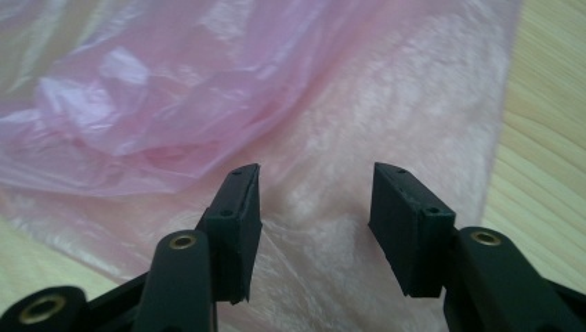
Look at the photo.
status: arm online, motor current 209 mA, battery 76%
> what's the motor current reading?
209 mA
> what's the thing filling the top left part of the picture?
crumpled sheer pink plastic
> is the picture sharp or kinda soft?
it's a bit soft and grainy, especially on the plastic.
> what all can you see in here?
thin pink plastic, a light wood-grain surface, black gripper fingers
> Report the point-to-point distance between the pink bag located at 172,90 and the surface at 242,165. Answer in centimeters.
Approx. 4.3 centimeters
